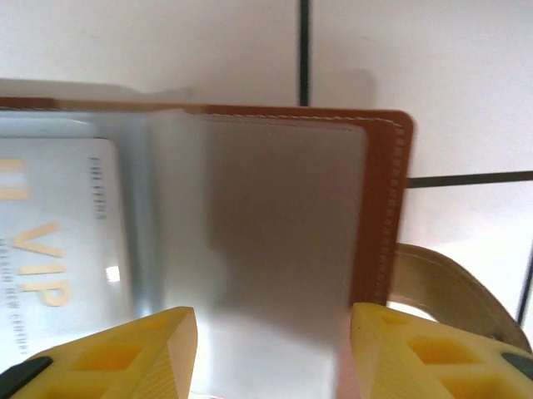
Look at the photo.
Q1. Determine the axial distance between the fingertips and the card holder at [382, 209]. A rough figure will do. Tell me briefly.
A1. 18 mm ahead.

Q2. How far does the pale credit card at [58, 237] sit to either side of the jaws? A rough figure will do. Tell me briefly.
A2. Roughly 60 mm left.

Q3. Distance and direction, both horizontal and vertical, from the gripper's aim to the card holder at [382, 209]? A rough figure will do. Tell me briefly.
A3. It needs 32 mm right and 28 mm up.

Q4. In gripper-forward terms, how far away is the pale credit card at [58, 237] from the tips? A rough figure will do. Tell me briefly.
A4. Close to 9 mm.

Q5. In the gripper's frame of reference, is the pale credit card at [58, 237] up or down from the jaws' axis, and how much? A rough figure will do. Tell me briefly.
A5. That's 23 mm up, gripper frame.

